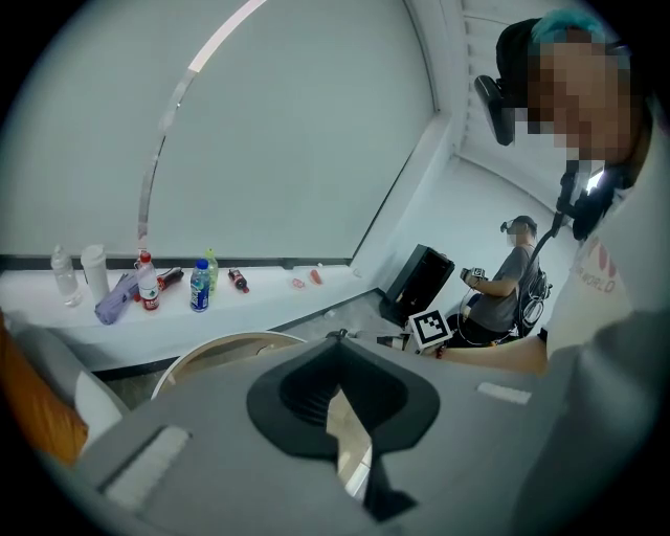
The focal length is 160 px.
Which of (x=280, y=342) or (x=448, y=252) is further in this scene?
(x=448, y=252)

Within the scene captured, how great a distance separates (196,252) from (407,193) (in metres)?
1.797

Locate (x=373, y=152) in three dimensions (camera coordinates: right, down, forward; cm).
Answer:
(27.0, -81.9, 101.5)

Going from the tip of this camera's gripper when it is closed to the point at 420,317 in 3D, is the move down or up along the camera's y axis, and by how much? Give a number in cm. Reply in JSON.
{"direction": "down", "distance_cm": 5.0}

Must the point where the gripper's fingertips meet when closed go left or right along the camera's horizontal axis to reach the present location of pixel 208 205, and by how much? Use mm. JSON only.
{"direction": "left", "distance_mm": 506}

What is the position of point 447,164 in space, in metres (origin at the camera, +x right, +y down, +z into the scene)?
(1.812, -1.608, 2.029)

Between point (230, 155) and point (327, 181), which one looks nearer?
point (230, 155)

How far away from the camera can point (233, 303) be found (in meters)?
0.608

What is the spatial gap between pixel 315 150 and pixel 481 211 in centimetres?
257.7

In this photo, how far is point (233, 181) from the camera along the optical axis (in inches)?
20.63

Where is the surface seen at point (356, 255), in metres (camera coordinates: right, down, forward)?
(0.230, -0.082, 1.819)

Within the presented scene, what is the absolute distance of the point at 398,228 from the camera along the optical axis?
5.547 ft

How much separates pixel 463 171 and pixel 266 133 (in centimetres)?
287.9

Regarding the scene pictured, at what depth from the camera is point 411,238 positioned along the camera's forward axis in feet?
7.960

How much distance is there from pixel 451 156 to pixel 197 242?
3.317 m

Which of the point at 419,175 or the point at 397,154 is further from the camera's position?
the point at 419,175

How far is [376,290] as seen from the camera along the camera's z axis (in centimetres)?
262.6

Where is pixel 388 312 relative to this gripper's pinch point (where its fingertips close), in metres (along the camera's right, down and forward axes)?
(0.678, 0.598, 1.860)

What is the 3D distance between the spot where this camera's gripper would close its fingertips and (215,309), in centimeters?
65.7

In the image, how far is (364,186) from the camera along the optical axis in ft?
3.913

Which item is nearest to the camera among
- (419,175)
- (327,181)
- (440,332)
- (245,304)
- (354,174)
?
(440,332)

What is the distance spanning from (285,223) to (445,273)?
1.864m

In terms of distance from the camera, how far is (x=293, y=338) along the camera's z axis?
538 mm

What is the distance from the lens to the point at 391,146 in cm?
111.5

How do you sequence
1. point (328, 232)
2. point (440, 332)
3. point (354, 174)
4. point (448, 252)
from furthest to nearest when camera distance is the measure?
point (448, 252)
point (328, 232)
point (354, 174)
point (440, 332)

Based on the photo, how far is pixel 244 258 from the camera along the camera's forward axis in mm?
830

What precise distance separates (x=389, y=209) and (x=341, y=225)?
0.686 metres
